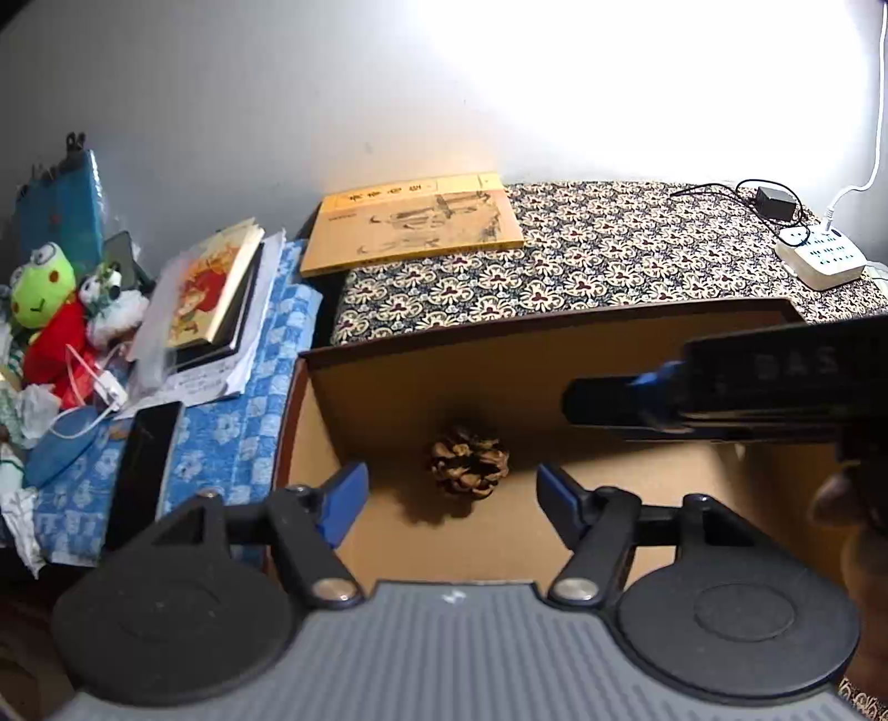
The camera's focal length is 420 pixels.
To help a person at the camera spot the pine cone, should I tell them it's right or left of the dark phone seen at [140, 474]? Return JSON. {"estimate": "right"}
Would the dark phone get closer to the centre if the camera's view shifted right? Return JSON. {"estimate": "no"}
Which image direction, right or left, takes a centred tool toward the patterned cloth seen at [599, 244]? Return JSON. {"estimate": "right"}
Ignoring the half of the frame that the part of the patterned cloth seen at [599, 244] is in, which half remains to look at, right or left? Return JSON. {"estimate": "left"}
